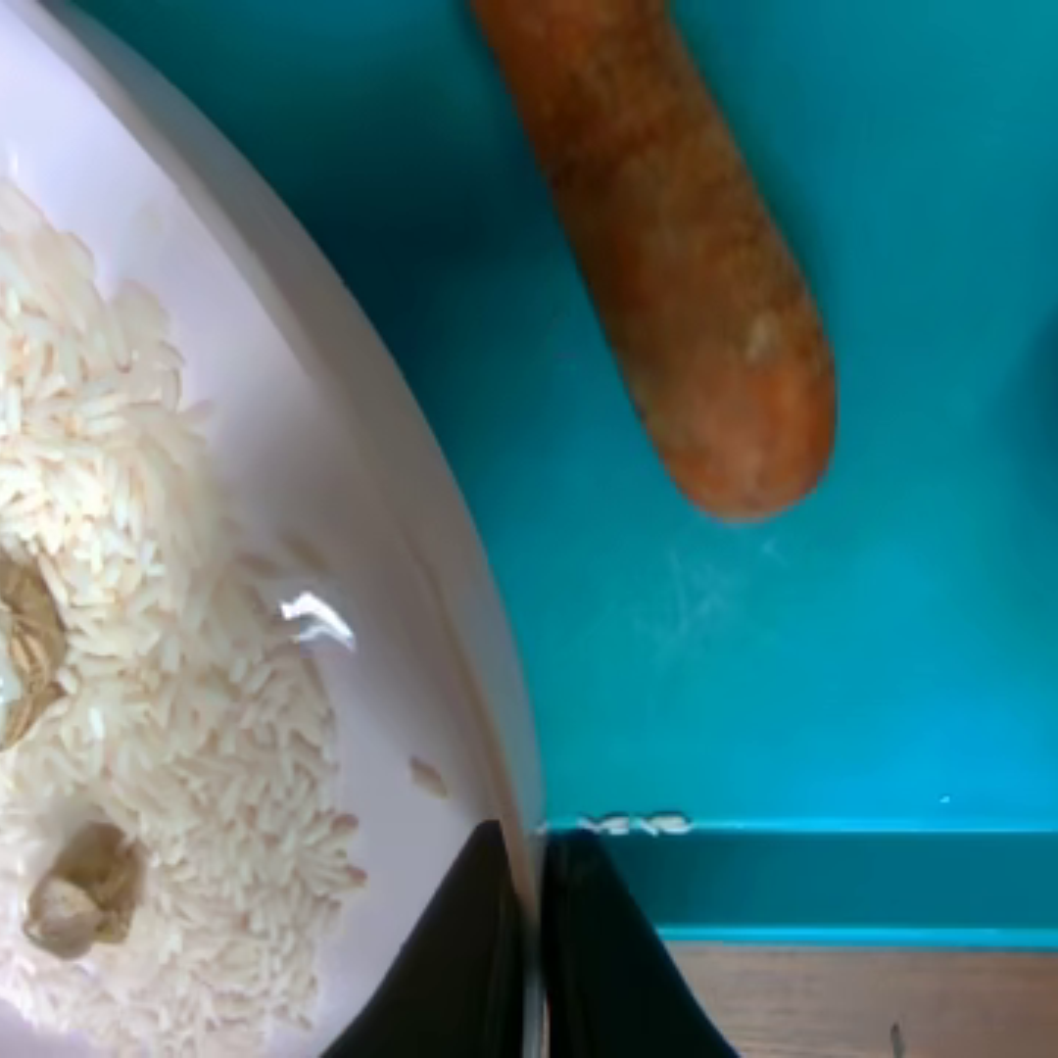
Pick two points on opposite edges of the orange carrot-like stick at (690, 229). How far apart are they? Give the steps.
Real size ~ 2.4 cm
Endpoints: (583, 274), (760, 201)
Size in the image = sqrt((760 - 583)**2 + (274 - 201)**2) = 191 px
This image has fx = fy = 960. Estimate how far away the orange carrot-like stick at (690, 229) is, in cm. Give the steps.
Depth = focal length * real size / size in the image = 960 * 2.4 / 191 = 12.1 cm
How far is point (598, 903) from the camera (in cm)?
7.4
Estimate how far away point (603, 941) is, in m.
0.068
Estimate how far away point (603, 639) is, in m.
0.176
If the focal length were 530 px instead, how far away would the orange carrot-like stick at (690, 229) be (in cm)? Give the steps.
Depth = focal length * real size / size in the image = 530 * 2.4 / 191 = 6.7 cm
